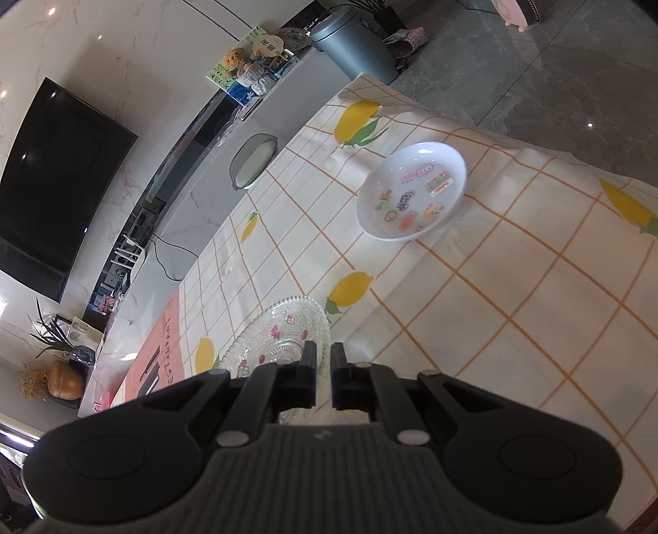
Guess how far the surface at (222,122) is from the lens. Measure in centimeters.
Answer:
144.3 cm.
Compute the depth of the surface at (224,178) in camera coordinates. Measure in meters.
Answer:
1.353 m.
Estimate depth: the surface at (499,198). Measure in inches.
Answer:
7.0 in.
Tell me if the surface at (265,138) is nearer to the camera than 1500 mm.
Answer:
Yes.
